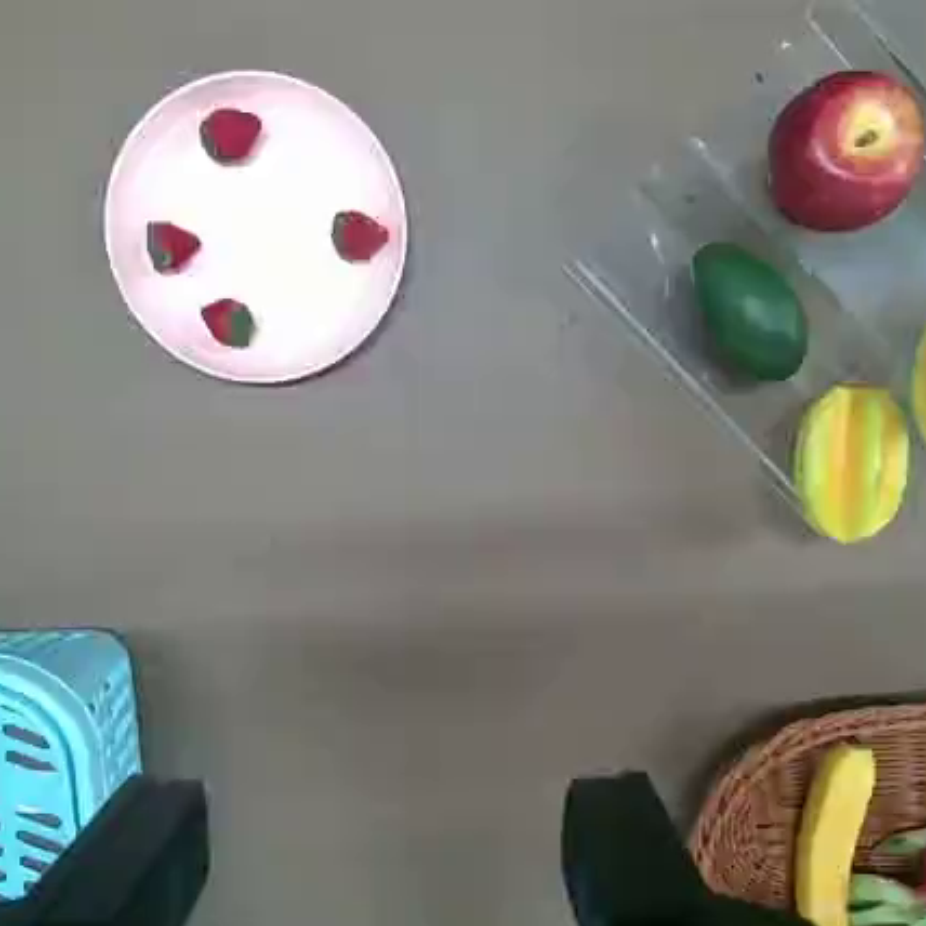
**In the real world, how wide is the fruit near <753, 314> in centimetres? Digits only.**
6

